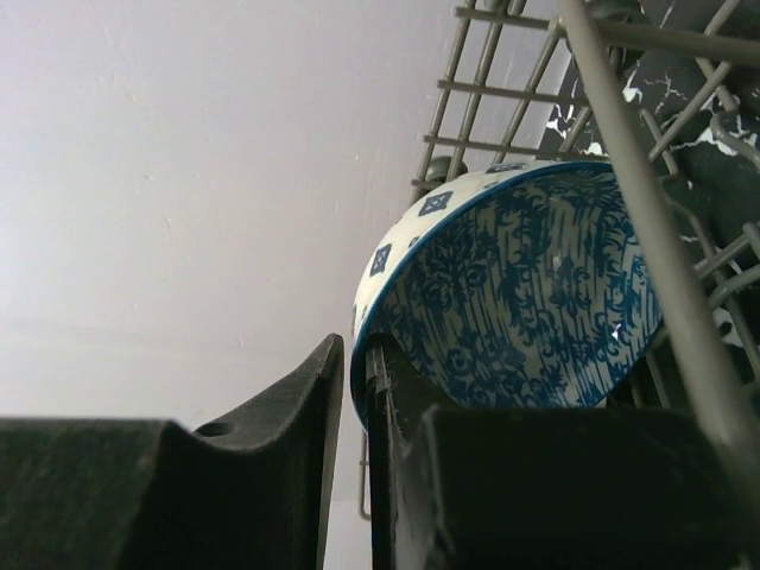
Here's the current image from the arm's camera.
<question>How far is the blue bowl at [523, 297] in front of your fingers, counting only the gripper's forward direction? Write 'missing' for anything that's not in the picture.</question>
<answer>3.0 centimeters</answer>
